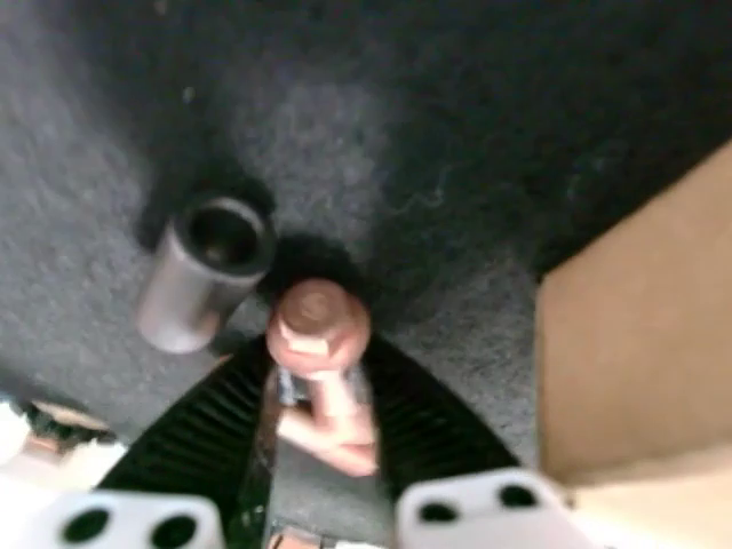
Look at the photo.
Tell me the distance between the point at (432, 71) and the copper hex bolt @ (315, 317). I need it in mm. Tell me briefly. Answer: Approximately 50 mm.
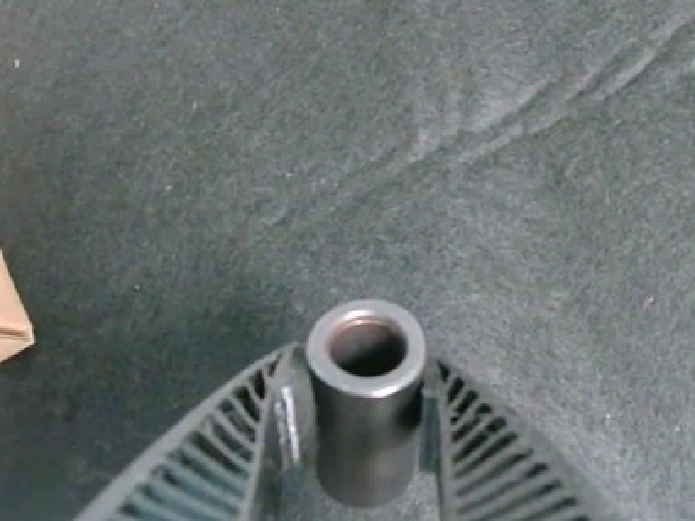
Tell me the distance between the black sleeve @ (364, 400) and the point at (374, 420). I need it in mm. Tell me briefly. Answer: Approximately 6 mm.
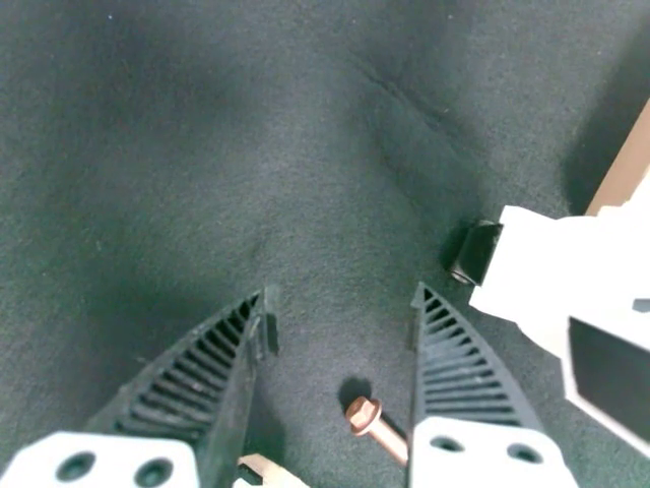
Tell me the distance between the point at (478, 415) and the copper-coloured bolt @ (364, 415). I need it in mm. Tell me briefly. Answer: Approximately 143 mm.
